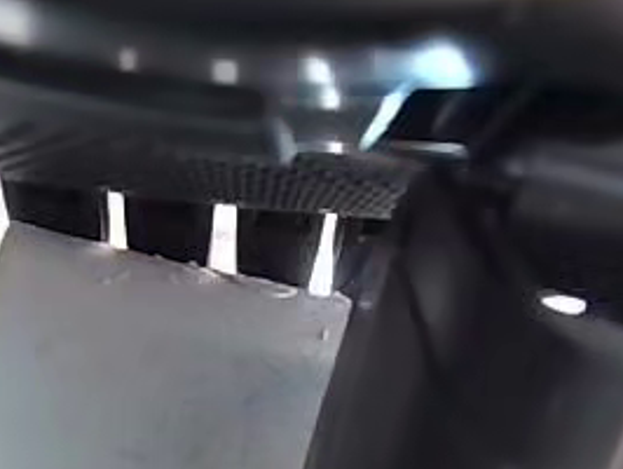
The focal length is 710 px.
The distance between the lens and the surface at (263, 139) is 2.4 inches.
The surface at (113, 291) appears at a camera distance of 4.2 inches.
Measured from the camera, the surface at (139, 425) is 3.9 inches away.
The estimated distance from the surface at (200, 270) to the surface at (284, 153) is 2.2 inches.
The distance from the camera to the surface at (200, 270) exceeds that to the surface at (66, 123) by 2.2 inches.
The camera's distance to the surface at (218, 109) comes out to 2.3 inches.
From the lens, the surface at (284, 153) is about 2.5 inches away.
